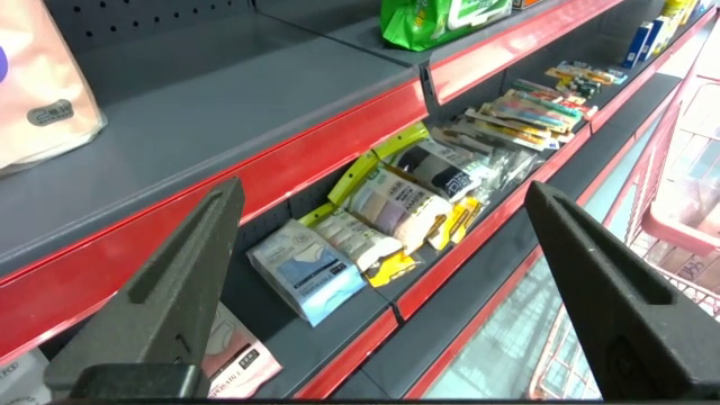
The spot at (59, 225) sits 0.210 m from the camera.
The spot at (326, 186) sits 0.829 m from the camera.
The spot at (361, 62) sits 0.372 m from the camera.
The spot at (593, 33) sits 1.536 m from the camera.
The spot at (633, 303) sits 0.079 m from the camera.
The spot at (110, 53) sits 0.416 m from the camera.
